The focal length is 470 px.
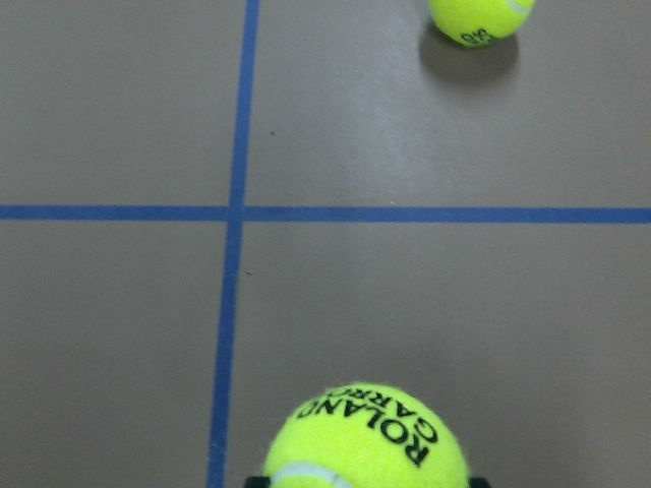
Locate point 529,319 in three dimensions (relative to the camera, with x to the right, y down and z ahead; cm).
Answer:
(11.8, 4.4, 27.2)

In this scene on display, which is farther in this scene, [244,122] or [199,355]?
[244,122]

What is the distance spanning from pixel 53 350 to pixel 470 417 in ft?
0.799

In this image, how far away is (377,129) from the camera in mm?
312

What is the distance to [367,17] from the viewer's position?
1.111 ft

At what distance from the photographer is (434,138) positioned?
1.011 feet

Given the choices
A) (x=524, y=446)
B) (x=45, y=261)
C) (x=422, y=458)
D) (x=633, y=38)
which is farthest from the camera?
(x=633, y=38)

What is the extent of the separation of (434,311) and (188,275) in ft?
0.491

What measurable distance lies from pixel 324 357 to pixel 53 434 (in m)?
0.159

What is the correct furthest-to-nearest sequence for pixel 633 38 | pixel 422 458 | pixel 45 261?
pixel 633 38 > pixel 45 261 > pixel 422 458

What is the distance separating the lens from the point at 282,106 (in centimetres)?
32.1

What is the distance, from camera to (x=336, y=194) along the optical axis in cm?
30.0

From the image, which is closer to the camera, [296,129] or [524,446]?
[524,446]

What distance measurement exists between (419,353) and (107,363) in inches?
7.14

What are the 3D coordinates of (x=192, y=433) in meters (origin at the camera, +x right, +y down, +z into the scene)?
(-0.073, 0.106, 0.261)

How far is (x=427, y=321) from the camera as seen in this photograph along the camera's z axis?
274 mm

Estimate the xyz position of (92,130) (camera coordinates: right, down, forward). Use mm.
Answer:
(-159, -77, 322)

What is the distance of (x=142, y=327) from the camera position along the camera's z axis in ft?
0.919

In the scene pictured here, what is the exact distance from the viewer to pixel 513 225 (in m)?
0.289

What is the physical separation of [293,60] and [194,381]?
8.79 inches

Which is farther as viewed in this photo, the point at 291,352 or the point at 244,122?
the point at 244,122

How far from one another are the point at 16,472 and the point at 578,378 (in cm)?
31.6

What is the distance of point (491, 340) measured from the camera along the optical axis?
10.60 inches
